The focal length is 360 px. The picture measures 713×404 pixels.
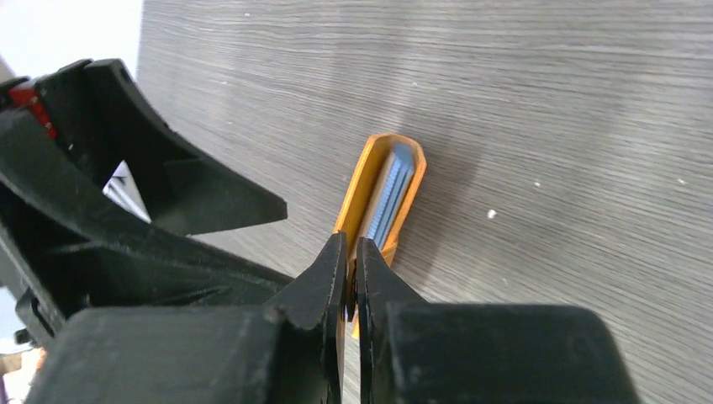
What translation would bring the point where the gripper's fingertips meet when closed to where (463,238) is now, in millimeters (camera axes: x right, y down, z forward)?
(65, 4, 65)

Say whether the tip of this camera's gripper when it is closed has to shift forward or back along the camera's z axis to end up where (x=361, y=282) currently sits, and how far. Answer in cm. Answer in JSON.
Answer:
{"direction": "back", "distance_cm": 5.5}

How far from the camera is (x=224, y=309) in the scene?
1.32 inches

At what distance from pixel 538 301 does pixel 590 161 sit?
0.077 m

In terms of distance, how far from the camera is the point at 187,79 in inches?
17.38

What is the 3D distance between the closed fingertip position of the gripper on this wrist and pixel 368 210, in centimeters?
4.1

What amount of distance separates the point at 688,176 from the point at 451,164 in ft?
0.353

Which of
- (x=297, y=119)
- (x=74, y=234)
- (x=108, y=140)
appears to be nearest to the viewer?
(x=74, y=234)

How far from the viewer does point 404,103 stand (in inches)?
9.41

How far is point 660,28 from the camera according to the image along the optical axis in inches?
6.06

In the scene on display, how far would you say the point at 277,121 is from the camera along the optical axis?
32.8 cm

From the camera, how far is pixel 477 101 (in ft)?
0.679

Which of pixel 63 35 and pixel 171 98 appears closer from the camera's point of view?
pixel 171 98

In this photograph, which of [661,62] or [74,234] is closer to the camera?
[74,234]

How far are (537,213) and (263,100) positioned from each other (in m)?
0.258

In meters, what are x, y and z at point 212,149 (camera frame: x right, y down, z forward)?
(-0.164, -0.060, 0.405)

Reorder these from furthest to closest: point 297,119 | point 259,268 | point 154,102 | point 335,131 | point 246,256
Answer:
point 154,102
point 246,256
point 297,119
point 335,131
point 259,268

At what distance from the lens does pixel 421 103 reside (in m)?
0.231

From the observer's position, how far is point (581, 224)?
175 millimetres

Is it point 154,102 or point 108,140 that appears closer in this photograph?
point 108,140

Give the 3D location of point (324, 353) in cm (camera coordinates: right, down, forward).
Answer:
(-0.5, 2.1, 5.2)

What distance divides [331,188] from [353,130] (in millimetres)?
48

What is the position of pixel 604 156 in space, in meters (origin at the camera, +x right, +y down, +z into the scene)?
(0.115, -0.022, 0.168)

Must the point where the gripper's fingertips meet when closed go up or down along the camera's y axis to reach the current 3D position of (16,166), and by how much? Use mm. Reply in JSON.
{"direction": "up", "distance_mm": 26}

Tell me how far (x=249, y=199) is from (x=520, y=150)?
154 millimetres

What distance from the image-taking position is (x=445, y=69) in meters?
0.219

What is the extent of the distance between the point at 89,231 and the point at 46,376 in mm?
96
